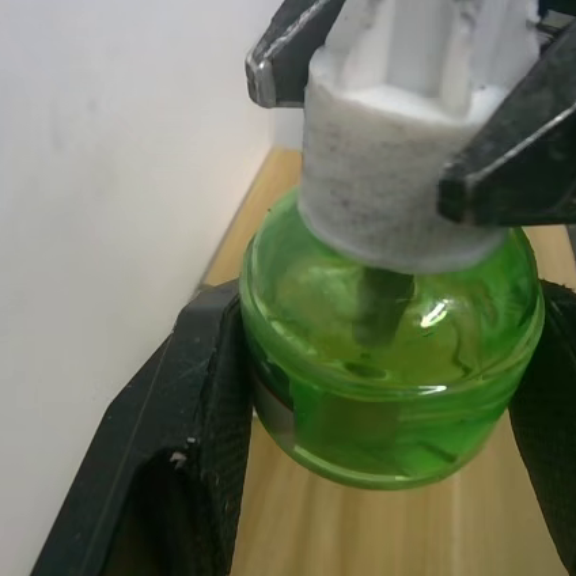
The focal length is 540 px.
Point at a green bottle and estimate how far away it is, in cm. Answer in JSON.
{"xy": [393, 357], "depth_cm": 6.4}
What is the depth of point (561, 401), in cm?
6.8
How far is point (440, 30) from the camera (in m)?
0.054
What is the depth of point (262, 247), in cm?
7.2
